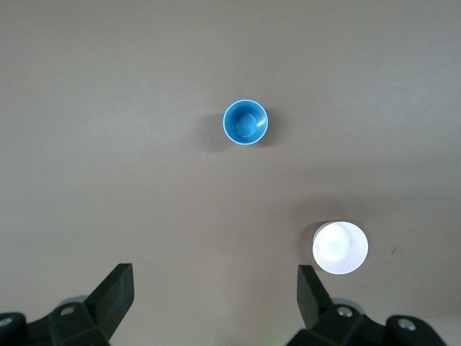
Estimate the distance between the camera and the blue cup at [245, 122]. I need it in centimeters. It's 59.1 centimeters away.
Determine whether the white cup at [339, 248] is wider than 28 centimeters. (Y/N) N.
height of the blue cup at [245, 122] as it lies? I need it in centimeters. I'd say 8.0 centimeters.
